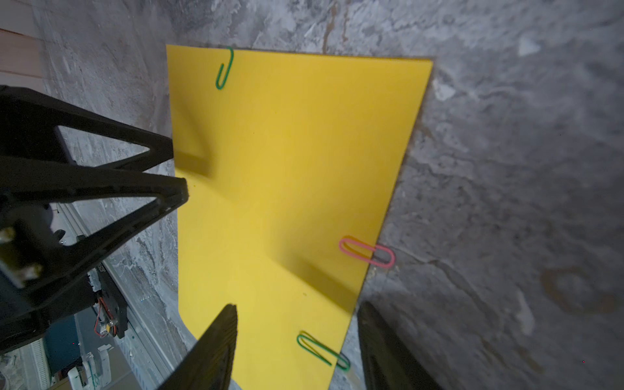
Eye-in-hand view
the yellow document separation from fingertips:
7.2 centimeters
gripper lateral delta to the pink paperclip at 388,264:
3.5 centimeters to the right
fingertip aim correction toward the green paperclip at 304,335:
0.2 centimeters to the right, 3.0 centimeters down
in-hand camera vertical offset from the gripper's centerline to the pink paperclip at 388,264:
2.4 centimeters up
